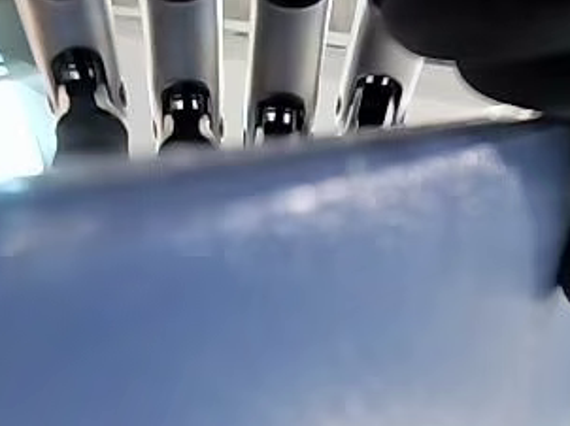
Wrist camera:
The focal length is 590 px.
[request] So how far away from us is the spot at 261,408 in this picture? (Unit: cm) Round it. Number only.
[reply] 7
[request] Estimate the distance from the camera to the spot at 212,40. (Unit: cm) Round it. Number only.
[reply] 14
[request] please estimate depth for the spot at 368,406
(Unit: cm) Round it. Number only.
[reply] 8
